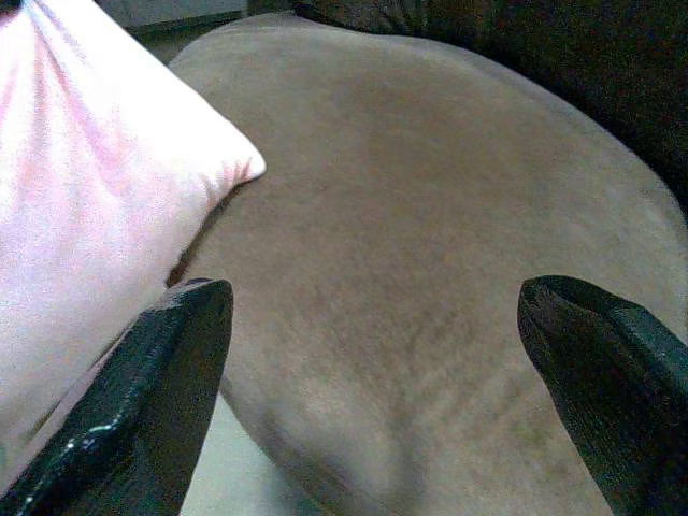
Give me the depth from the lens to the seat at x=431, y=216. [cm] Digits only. 35.3
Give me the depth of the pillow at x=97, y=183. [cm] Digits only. 27.1
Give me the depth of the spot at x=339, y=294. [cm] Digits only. 30.8
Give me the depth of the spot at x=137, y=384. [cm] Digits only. 6.1
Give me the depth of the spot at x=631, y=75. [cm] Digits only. 47.1
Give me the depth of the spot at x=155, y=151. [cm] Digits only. 29.3
